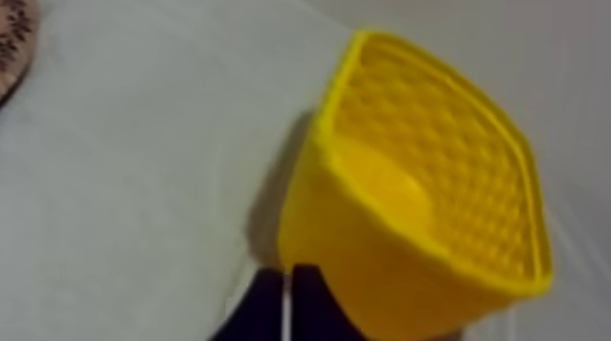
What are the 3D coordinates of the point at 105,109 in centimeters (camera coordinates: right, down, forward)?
(-14.7, -4.5, 38.2)

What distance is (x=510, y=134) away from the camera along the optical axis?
436 mm

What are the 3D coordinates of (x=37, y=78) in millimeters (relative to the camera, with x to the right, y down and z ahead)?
(-198, -68, 368)

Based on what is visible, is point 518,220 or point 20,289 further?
point 518,220

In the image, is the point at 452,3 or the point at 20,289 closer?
the point at 20,289

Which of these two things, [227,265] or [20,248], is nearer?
[20,248]

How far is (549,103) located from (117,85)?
522 mm

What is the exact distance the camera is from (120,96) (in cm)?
39.7

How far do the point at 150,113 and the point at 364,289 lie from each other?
0.210m

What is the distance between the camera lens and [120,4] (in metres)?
0.473

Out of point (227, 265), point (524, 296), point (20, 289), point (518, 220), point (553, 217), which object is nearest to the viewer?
point (20, 289)

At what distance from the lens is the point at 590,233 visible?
2.046 ft

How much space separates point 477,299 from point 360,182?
192mm

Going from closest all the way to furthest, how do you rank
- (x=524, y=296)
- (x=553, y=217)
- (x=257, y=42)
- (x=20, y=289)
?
1. (x=20, y=289)
2. (x=524, y=296)
3. (x=257, y=42)
4. (x=553, y=217)

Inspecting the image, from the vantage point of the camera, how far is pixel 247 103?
1.527 feet

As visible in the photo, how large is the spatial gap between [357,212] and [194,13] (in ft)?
1.081

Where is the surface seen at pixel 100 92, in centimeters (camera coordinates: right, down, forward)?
(-15.4, -5.9, 39.1)

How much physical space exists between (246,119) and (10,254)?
0.762ft

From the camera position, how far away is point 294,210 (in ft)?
1.056

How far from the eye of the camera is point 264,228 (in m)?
0.381

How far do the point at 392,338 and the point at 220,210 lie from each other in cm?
14.5

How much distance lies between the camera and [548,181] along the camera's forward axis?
652 mm

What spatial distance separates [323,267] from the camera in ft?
1.038
